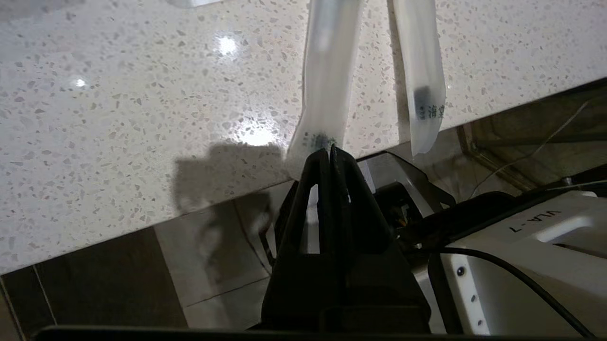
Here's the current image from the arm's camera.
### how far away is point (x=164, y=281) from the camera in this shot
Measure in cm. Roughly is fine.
100

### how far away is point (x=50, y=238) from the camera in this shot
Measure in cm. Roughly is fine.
19

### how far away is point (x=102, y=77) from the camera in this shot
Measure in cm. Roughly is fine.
19

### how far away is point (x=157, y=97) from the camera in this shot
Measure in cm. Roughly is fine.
20

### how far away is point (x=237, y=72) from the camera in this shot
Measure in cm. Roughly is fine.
21

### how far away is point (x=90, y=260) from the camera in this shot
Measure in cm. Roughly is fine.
64

